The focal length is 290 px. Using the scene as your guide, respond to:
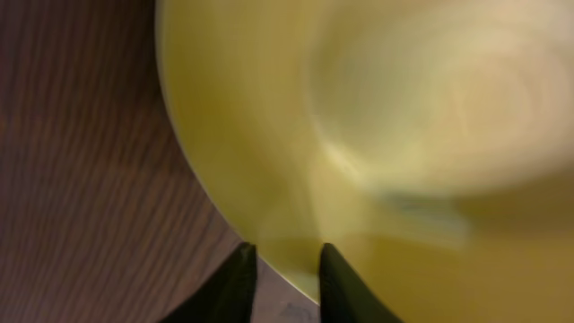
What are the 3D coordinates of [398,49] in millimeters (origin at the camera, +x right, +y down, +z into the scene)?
(37, -36, 95)

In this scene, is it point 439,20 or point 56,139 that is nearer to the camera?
point 439,20

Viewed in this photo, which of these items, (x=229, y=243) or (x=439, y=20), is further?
(x=229, y=243)

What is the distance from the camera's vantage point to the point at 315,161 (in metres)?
0.111

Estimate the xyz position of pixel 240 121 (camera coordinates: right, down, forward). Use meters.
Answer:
(-0.016, -0.015, 0.109)

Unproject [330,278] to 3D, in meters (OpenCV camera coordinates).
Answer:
(0.012, 0.030, 0.073)

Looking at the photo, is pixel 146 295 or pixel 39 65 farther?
pixel 146 295

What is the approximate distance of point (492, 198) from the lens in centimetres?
10.6

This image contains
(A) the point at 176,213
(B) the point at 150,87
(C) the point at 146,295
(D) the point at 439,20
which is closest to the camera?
(D) the point at 439,20

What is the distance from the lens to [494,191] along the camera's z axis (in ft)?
0.346

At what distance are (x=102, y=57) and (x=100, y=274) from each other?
11.1 centimetres

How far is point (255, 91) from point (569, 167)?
11.1 centimetres

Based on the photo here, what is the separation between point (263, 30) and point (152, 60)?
0.044 meters

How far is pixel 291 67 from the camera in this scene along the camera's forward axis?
0.101m

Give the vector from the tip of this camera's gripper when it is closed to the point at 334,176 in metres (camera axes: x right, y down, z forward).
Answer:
(0.020, -0.029, 0.018)

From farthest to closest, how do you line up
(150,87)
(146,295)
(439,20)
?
1. (146,295)
2. (150,87)
3. (439,20)

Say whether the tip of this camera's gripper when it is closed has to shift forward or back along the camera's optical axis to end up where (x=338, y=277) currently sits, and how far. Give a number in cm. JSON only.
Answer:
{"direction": "back", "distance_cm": 2.4}

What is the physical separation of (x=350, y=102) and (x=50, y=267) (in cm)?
17.5

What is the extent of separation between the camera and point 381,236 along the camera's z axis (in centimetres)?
11.0

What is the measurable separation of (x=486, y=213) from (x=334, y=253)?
6.5 centimetres

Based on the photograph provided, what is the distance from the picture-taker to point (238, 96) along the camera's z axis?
0.348 feet

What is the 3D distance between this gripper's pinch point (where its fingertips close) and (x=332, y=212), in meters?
0.030

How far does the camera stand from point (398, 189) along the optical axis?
0.112 metres

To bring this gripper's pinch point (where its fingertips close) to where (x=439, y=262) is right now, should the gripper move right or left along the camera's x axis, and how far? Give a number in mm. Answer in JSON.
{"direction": "right", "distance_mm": 54}

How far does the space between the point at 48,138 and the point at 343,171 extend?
12.6cm

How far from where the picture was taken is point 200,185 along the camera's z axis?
0.124m

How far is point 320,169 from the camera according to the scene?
0.367 feet
